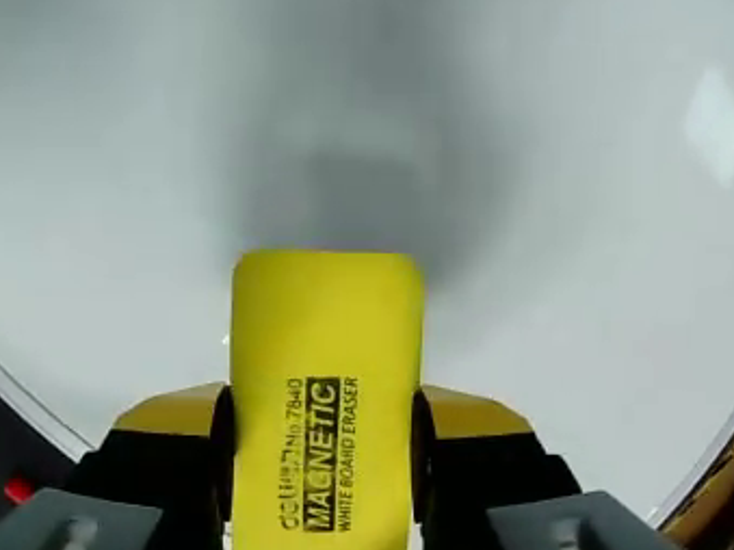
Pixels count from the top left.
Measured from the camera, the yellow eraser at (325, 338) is 103 millimetres away.
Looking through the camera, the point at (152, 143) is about 151 millimetres away.
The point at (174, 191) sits 156 millimetres from the camera.
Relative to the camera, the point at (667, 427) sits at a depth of 198 millimetres.
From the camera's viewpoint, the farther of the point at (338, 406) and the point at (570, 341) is the point at (570, 341).
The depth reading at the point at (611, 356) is 184 millimetres.
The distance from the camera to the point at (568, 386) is 185 millimetres.
